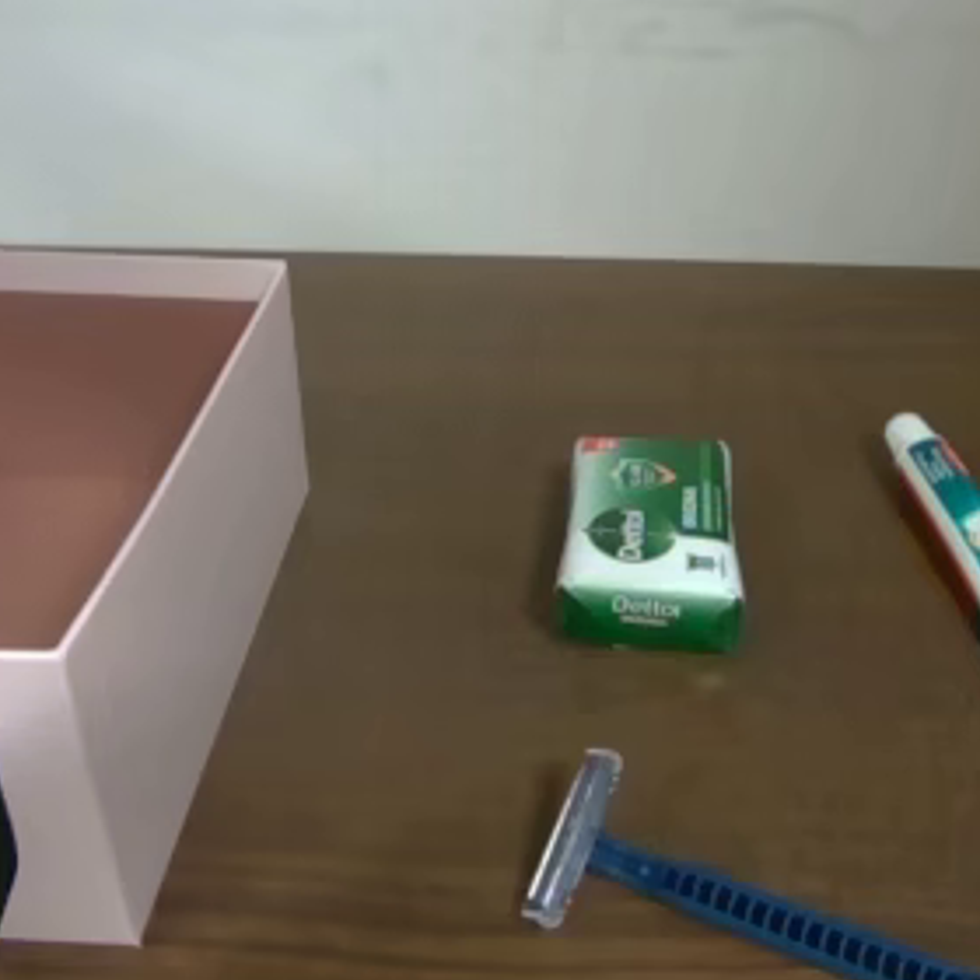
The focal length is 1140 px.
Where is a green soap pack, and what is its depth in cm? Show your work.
Position in the image: (652, 572)
Edges: (565, 544), (733, 544)
Size in the image = 733 - 565 = 168 px
Real size ≈ 5.3 cm
Distance from the camera = focal length * real size / size in the image = 1140 * 5.3 / 168 = 36.0 cm
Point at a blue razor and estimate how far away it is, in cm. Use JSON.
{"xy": [747, 911], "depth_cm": 27.0}
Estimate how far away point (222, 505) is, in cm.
31.4
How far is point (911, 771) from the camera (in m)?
0.316
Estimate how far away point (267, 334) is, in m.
0.353
